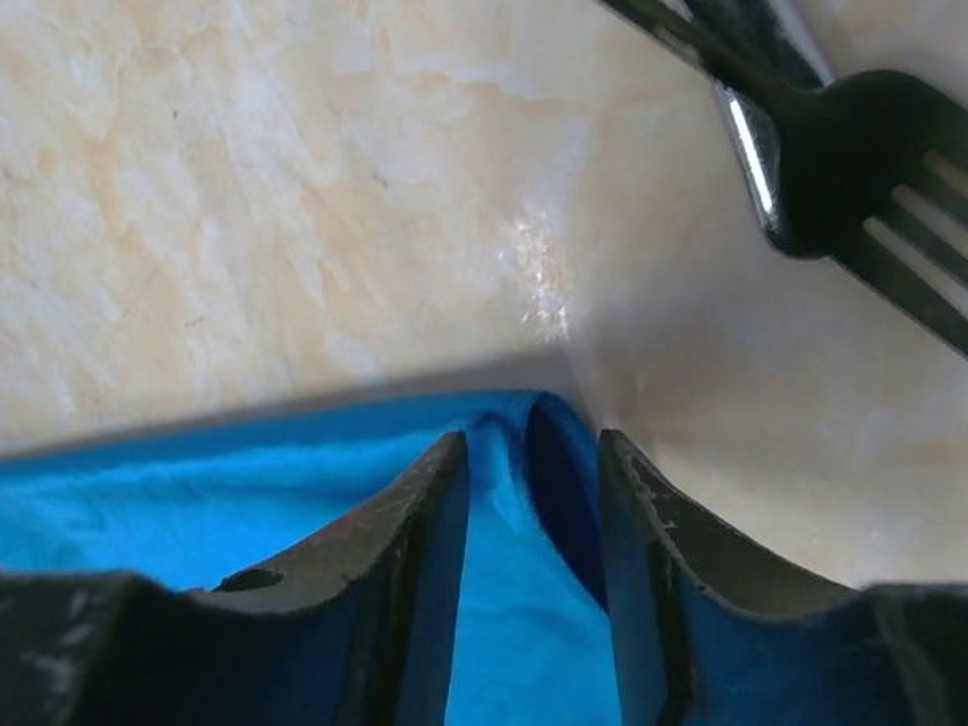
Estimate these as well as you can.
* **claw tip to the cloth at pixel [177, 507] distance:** 20.0 centimeters
